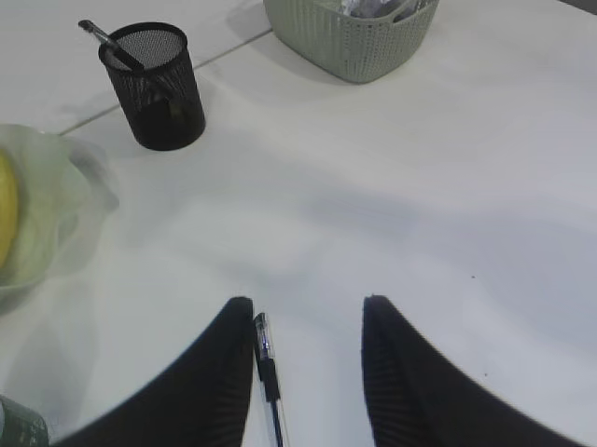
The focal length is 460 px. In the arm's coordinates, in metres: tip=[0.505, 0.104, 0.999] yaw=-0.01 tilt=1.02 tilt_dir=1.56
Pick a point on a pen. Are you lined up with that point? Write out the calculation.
Pen: pixel (264, 351)
Where the gripper would land if lowered straight down: below the image
Offset right in the image ~ -0.030 m
Offset up in the image ~ 0.078 m
Image right, in the arm's axes = (cos(yaw), sin(yaw)) = (cos(-0.01), sin(-0.01)) = (1.000, -0.010)
Image up, in the arm's axes = (-sin(yaw), cos(yaw)) = (0.010, 1.000)
Move = offset right * image right + offset up * image up = -0.030 * (1.000, -0.010) + 0.078 * (0.010, 1.000) = (-0.029, 0.078) m
New position = tip + move = (0.505, 0.104) + (-0.029, 0.078) = (0.476, 0.182) m
Length of the move = sqrt((-0.029)**2 + 0.078**2) = 0.083 m
Lined up (within 0.02 m)? 0.083 >= 0.02, so no
